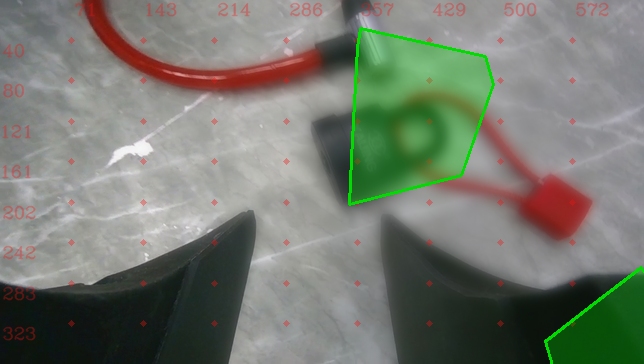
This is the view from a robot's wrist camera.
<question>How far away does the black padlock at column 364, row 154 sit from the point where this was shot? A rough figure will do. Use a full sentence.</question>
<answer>Relative to the camera, the black padlock at column 364, row 154 sits at a depth of 8 inches.</answer>
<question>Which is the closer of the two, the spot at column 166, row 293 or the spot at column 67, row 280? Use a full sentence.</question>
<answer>Comparing how far the spot at column 166, row 293 and the spot at column 67, row 280 are from the camera, the nearer is the spot at column 166, row 293.</answer>
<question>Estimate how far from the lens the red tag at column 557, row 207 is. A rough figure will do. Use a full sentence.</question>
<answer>The image puts the red tag at column 557, row 207 at a depth of 8 inches.</answer>
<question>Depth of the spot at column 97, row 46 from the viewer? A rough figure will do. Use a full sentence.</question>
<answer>From the lens, the spot at column 97, row 46 is about 10 inches away.</answer>
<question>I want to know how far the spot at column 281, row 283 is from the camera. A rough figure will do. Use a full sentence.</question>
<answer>In this image, the depth of the spot at column 281, row 283 is roughly 9 inches.</answer>
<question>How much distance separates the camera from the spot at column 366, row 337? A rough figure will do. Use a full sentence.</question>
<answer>The estimated depth of the spot at column 366, row 337 from the camera is 8 inches.</answer>
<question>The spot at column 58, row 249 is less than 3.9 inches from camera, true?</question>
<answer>No.</answer>
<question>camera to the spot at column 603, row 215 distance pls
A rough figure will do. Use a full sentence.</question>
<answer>From the lens, the spot at column 603, row 215 is about 9 inches away.</answer>
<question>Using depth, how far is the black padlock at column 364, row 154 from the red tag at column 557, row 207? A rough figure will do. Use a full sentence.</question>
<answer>The 3D distance between the black padlock at column 364, row 154 and the red tag at column 557, row 207 comes to 5 inches.</answer>
